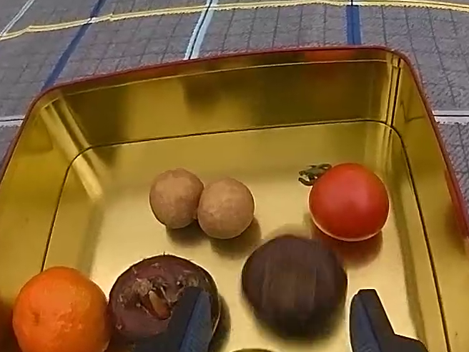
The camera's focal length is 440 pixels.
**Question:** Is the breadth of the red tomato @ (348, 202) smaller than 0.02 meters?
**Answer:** No.

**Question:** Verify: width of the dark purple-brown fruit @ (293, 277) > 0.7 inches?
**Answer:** Yes.

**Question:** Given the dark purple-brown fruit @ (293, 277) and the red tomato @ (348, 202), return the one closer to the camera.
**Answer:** That would be the dark purple-brown fruit.

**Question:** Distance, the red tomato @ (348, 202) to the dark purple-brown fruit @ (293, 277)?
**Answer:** Estimated: 39 millimeters.

